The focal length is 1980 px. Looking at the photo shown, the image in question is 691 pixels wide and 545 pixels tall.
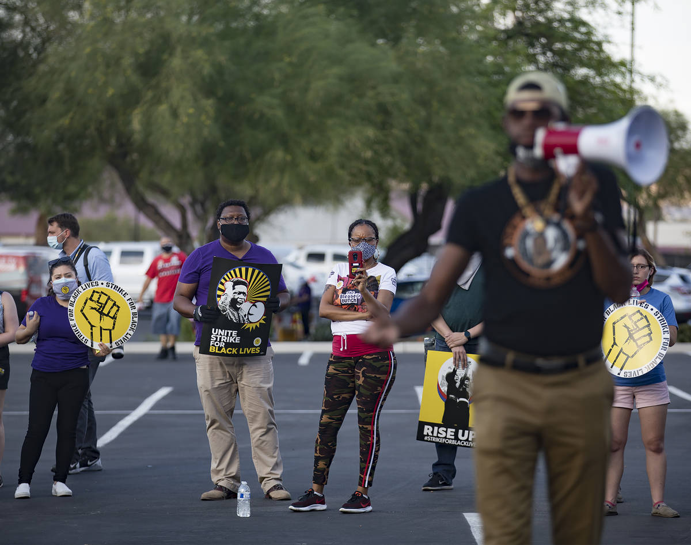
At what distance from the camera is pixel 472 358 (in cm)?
1476

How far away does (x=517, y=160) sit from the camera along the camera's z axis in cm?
673

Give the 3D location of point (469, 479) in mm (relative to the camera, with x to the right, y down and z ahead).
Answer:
(985, 1650, 15820)

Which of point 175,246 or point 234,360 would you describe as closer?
point 234,360

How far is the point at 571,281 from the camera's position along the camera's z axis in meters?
6.57

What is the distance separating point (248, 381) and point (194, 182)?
99.1 feet

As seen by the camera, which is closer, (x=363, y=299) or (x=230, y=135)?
(x=363, y=299)

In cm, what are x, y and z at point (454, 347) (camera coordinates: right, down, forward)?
(81, 55, 1466)

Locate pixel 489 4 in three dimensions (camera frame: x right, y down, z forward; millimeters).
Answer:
(3575, -6629, 49187)

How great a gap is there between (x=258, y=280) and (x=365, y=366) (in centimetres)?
146

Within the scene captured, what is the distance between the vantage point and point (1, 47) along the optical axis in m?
44.3

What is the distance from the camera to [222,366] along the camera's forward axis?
14.3m

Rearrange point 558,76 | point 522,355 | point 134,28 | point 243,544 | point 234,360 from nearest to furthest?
1. point 522,355
2. point 243,544
3. point 234,360
4. point 134,28
5. point 558,76

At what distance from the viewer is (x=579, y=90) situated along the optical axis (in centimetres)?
5247

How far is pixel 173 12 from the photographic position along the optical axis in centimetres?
3931

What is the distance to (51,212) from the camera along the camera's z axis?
5172 centimetres

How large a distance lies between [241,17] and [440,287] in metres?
35.4

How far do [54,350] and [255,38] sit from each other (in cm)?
2755

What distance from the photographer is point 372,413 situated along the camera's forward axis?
13.3 m

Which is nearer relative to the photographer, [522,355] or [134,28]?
[522,355]

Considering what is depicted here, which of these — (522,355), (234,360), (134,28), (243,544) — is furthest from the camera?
(134,28)

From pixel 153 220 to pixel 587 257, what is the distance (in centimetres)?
4046

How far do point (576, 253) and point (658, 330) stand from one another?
263 inches
